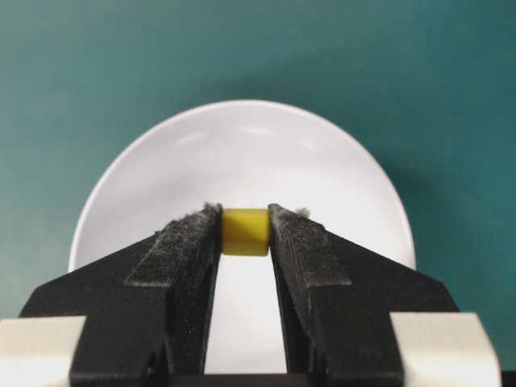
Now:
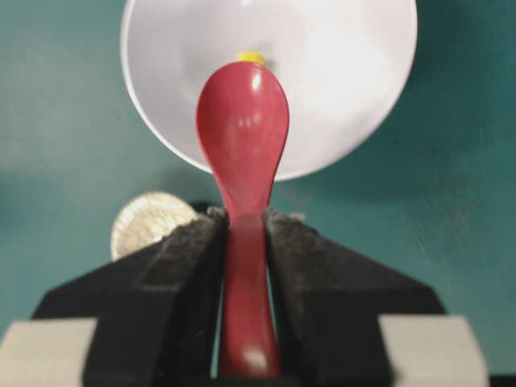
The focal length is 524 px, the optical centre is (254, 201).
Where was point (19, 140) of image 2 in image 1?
out of view
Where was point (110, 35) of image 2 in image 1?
[63, 257]
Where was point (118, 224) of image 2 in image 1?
out of view
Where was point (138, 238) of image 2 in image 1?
out of view
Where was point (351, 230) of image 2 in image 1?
out of view
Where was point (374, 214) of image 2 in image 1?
out of view
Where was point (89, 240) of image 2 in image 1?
out of view
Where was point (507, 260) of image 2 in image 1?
out of view
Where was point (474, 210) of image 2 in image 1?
out of view
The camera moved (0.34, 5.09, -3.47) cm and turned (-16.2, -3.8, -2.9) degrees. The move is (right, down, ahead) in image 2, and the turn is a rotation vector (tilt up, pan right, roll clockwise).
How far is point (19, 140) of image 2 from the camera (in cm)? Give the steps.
In image 1: out of view, so can't triangulate
Estimated depth ≈ 37.1 cm
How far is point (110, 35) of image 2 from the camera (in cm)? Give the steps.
In image 1: (63, 257)
Lens distortion: small
With the camera's turn undone = (63, 257) rotated by (16.2, 3.8, 2.9) degrees = (101, 99)
Shift in y = 99 - 35 = 64 px
Pixels from centre = 99 - 201 = -102 px
Depth = (focal length · move down - pixels from centre · move ahead) / shift = (524 · 5.09 - (-102) · (-3.47)) / 64 = (2667.16 - 353.94) / 64 = 2313.22 / 64 = 36.1 cm
